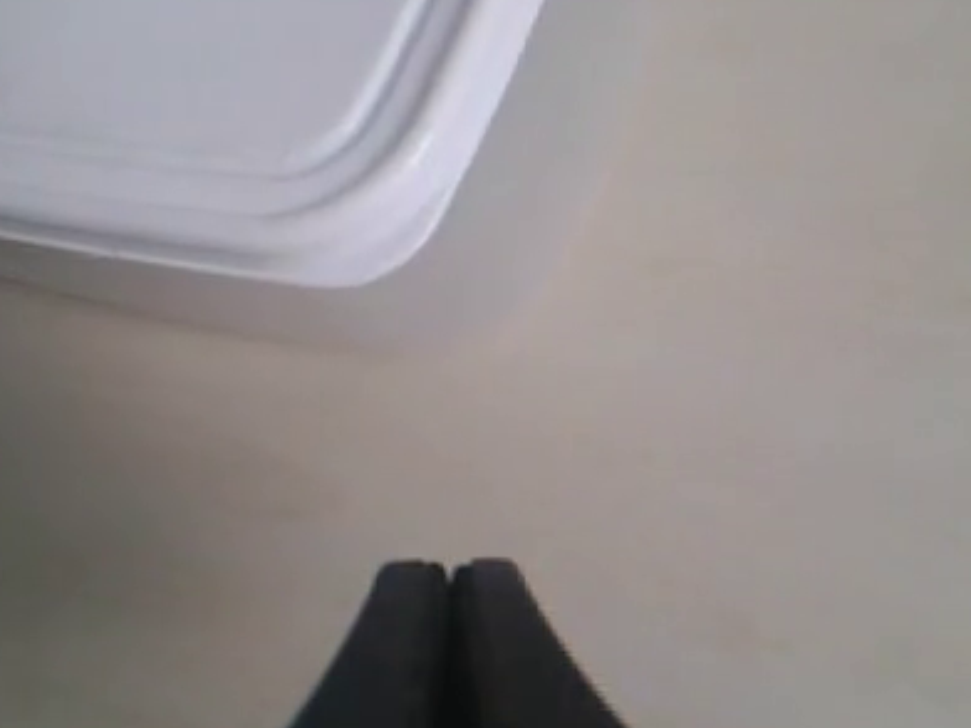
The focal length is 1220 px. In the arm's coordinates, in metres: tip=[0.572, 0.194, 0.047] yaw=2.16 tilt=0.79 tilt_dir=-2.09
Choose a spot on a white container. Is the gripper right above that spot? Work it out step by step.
White container: at (253, 50)
Going straight down, the gripper lands at: (644, 685)
Error right in the image ≈ -0.043 m
Error up in the image ≈ 0.090 m
Image right, in the arm's axes = (cos(yaw), sin(yaw)) = (cos(2.16), sin(2.16)) = (-0.556, 0.831)
Image up, in the arm's axes = (-sin(yaw), cos(yaw)) = (-0.831, -0.556)
Move = error right × image right + error up × image up = -0.043 × (-0.556, 0.831) + 0.090 × (-0.831, -0.556) = (-0.051, -0.086) m
Goal = tip + move = (0.572, 0.194) + (-0.051, -0.086) = (0.521, 0.108) m
Distance to move = √((-0.051)² + (-0.086)²) = 0.100 m
Lined up (within 0.02 m)? 0.100 ≥ 0.02, so no
